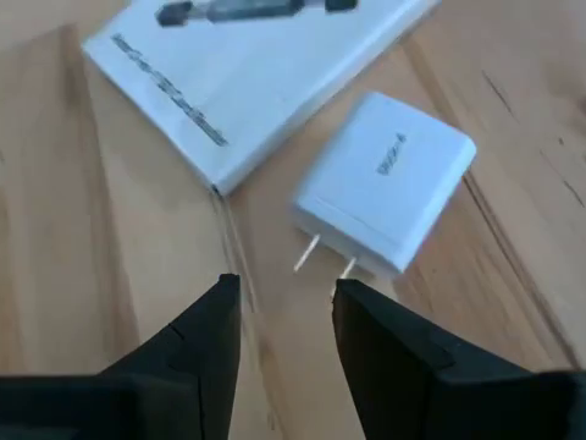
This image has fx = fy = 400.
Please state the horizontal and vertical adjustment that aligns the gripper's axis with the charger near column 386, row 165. Right: 0.027 m / up: 0.031 m.
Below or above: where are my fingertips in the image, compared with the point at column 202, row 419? Above.
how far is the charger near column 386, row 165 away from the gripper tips 0.044 m.
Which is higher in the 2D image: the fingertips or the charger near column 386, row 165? The charger near column 386, row 165.
